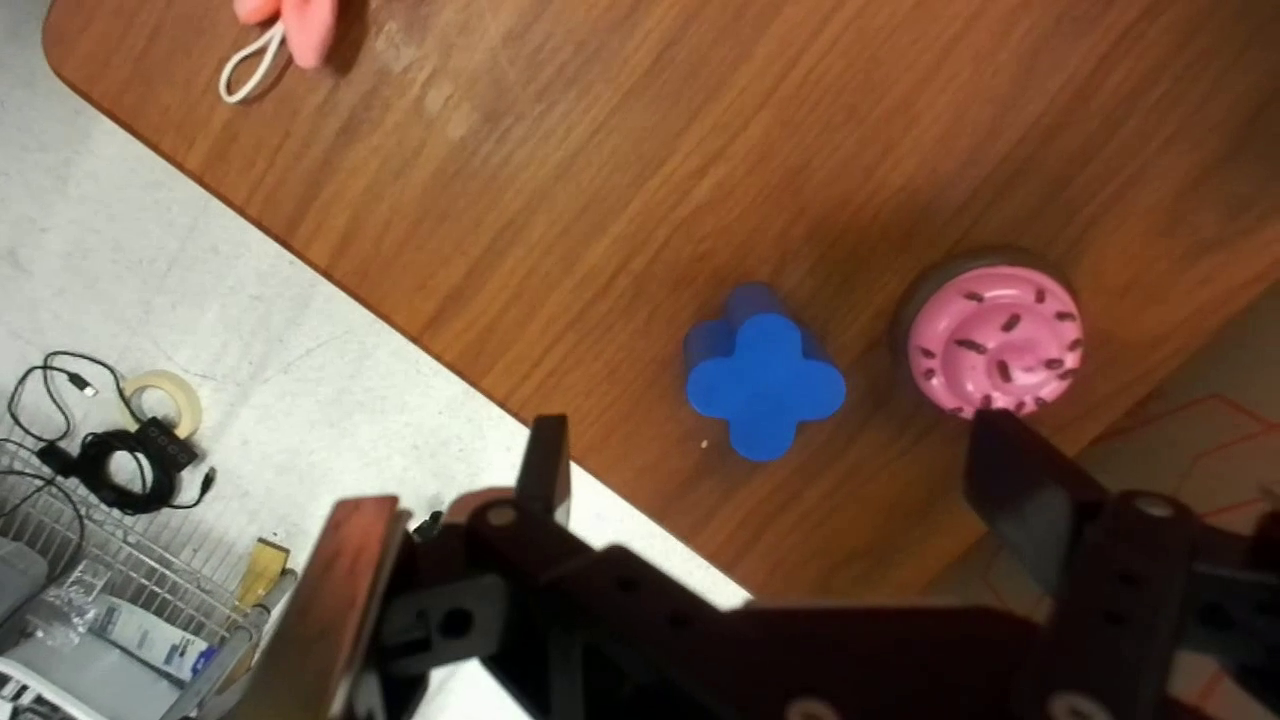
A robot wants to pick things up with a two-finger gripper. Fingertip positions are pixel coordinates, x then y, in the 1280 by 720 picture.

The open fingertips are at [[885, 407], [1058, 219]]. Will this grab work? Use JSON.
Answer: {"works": true}

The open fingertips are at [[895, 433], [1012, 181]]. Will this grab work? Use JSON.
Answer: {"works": true}

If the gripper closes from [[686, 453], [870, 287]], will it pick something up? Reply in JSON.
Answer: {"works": true}

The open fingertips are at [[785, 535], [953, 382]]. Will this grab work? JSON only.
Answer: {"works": false, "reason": "misses"}

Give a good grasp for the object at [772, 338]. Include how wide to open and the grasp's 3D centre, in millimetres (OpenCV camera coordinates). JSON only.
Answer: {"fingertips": [[687, 413], [827, 291]], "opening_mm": 58, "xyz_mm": [36, -2, 227]}

